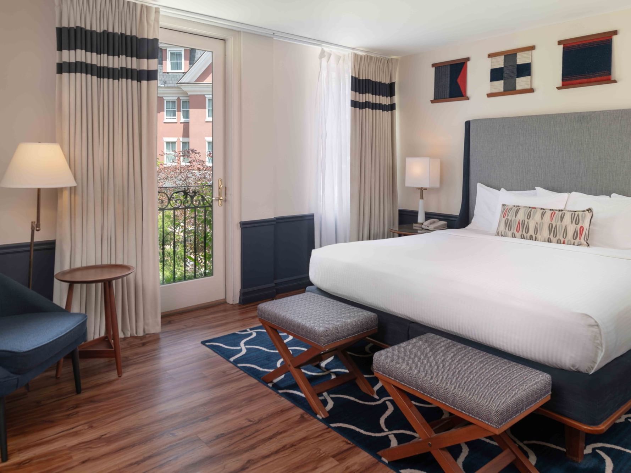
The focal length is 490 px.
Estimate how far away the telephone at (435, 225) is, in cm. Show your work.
Edge pixels: (422, 225), (447, 225)
True size across the view ≈ 24.7 cm
Size in pixels = 447 - 422 = 25 px
Distance from the camera = focal length × true size / size in pixels = 490 × 24.7 / 25 = 484.1 cm
